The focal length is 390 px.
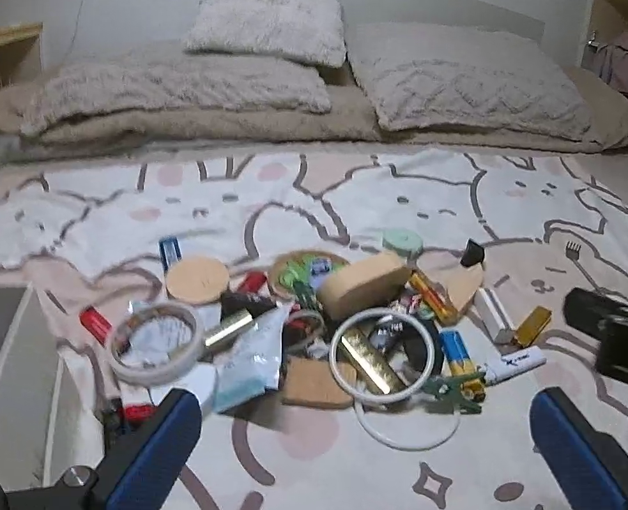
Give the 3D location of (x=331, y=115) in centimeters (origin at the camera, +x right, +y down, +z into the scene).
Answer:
(3.1, -29.6, 79.2)

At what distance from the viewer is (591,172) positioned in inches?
28.32

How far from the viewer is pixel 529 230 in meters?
0.522

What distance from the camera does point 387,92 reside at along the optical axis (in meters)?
0.822

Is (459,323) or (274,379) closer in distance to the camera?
(274,379)

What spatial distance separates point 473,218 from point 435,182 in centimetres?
11.5

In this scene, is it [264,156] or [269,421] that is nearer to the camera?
[269,421]

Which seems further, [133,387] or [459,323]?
[459,323]

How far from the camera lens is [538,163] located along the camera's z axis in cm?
75.4

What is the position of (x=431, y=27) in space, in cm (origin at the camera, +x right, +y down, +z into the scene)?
(31.6, -66.6, 95.8)

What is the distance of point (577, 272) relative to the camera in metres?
0.440

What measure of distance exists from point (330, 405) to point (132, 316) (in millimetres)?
197

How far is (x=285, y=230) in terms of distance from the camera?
19.28 inches

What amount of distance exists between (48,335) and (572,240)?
0.651m

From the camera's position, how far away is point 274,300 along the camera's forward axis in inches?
14.03

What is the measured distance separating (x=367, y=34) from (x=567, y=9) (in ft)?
3.000

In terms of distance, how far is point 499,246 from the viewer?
1.588 feet
